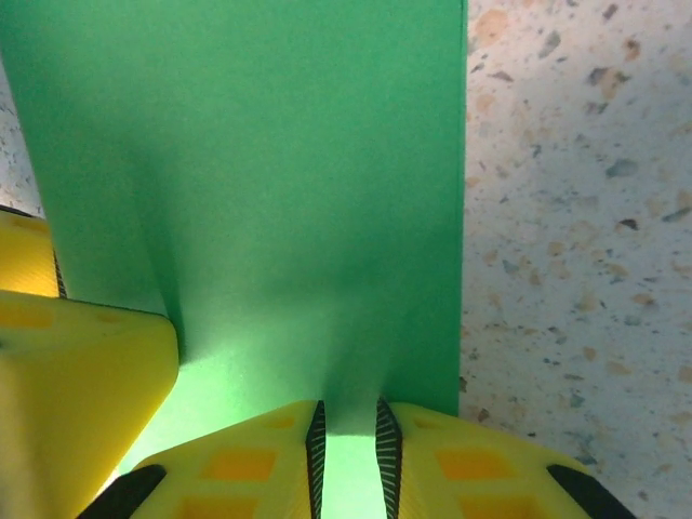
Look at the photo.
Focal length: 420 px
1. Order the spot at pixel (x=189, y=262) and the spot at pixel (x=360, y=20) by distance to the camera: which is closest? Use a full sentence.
Measured from the camera, the closer of the spot at pixel (x=189, y=262) and the spot at pixel (x=360, y=20) is the spot at pixel (x=360, y=20).
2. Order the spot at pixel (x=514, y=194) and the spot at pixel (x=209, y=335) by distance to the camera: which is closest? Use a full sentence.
Measured from the camera, the closer of the spot at pixel (x=514, y=194) and the spot at pixel (x=209, y=335) is the spot at pixel (x=514, y=194).
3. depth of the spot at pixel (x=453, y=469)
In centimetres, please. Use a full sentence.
Seen from the camera, the spot at pixel (x=453, y=469) lies at a depth of 6.4 cm.
